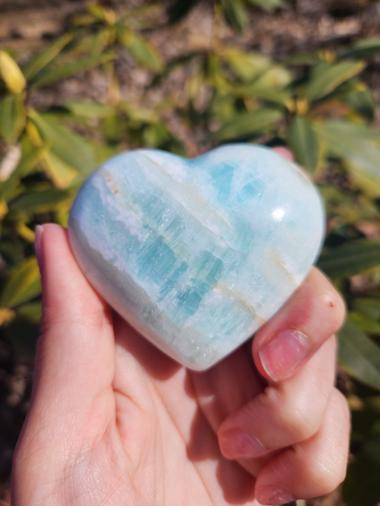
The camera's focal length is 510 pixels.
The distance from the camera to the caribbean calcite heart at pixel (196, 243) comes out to 0.14 m.
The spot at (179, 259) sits 0.14 m from the camera.
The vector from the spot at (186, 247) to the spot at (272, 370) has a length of 0.04 m.
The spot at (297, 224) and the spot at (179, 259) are 0.04 m apart.
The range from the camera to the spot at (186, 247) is 0.14 m.
